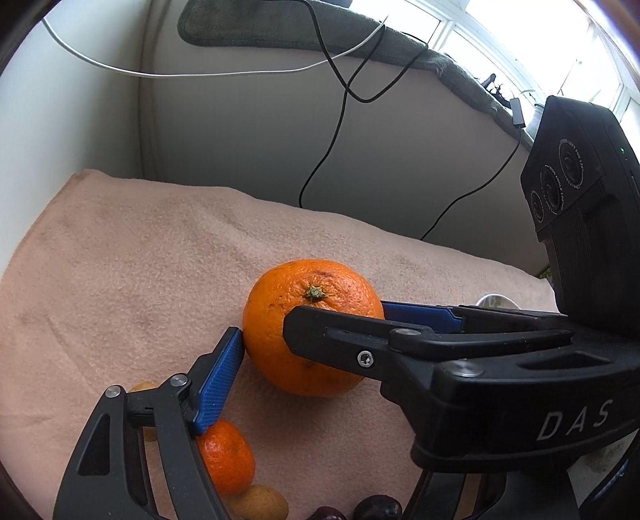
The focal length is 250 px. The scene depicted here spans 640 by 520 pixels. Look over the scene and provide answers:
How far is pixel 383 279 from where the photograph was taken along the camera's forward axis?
193 millimetres

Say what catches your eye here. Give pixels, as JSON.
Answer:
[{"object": "mandarin", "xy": [225, 459]}, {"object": "tan longan", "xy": [260, 506]}]

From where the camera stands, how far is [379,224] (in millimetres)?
403

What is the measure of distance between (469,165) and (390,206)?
6.00 inches

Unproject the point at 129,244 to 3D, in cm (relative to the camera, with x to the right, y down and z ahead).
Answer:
(-12.9, -1.5, 13.5)

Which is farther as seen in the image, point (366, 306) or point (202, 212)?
point (202, 212)

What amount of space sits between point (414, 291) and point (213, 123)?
0.996 feet

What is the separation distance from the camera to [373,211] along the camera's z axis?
381 mm

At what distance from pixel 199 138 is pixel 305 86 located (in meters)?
0.15

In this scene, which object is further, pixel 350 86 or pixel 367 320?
pixel 350 86

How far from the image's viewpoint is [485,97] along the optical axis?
0.730 feet

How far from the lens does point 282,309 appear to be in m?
0.10

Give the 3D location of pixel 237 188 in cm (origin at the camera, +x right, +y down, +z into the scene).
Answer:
(-11.4, -11.4, 33.8)

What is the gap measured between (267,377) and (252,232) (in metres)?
0.11

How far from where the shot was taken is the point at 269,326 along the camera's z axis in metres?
0.10

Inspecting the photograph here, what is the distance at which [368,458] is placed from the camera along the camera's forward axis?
11.0cm

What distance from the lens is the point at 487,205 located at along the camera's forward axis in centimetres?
37.4
